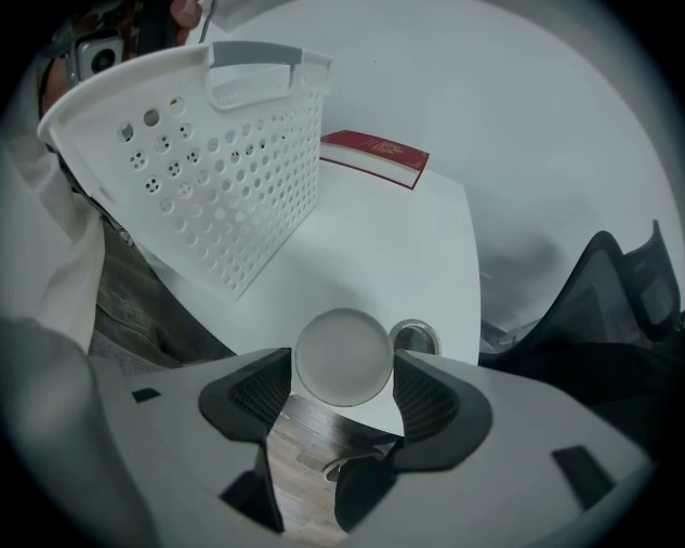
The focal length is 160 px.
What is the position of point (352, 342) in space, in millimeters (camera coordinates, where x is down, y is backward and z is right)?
(32, -73, 5)

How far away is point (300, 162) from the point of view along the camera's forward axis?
6.84 inches

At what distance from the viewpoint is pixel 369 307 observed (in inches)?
7.57

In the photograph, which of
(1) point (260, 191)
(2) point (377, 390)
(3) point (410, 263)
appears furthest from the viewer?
(3) point (410, 263)

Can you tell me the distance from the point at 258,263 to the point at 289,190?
9.9cm

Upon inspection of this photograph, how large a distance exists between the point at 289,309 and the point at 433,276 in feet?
0.665

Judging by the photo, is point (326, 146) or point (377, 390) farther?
point (326, 146)

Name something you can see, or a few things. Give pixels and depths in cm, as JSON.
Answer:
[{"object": "frosted white cup", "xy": [342, 356], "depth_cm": 7.1}]

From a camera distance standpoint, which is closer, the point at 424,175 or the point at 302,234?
the point at 302,234

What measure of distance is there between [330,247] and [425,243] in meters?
0.160

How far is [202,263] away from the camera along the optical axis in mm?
113

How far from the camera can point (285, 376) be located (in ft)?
0.269

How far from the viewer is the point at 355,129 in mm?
489

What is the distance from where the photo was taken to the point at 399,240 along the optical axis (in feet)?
0.826

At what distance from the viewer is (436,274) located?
8.86 inches

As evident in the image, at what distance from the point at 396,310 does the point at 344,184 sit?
10.99 inches

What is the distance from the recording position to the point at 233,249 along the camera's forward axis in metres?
0.140

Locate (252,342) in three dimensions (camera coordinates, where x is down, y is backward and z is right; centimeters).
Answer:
(7.6, -15.9, -9.8)
